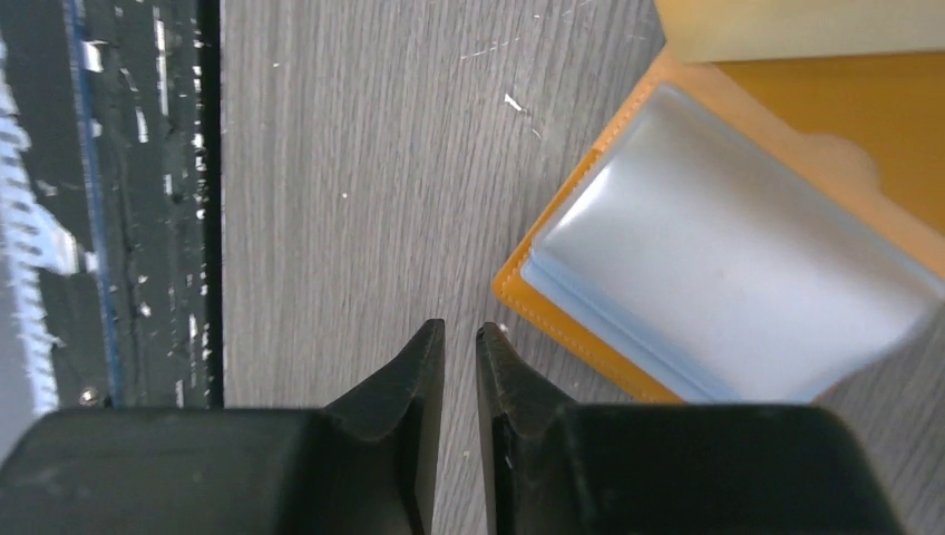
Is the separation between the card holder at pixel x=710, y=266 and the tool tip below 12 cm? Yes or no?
yes
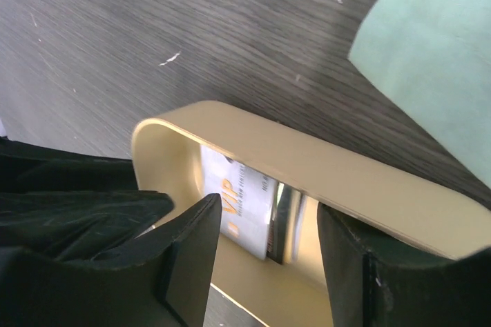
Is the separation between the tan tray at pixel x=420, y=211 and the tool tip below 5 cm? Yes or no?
no
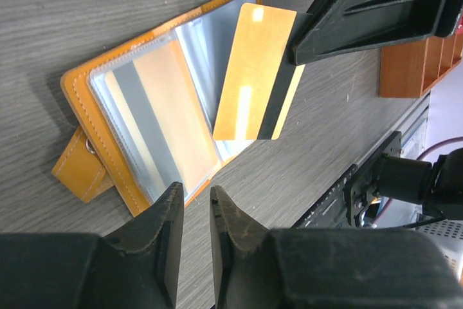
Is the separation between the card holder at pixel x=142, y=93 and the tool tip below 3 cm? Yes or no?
no
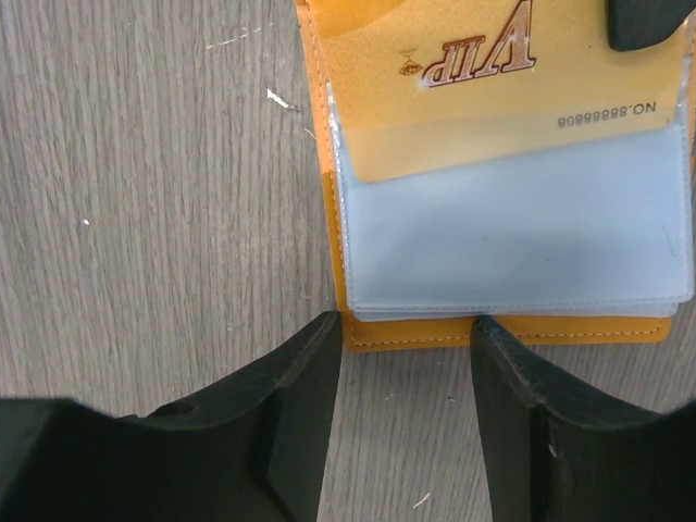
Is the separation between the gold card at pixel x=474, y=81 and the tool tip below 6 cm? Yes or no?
no
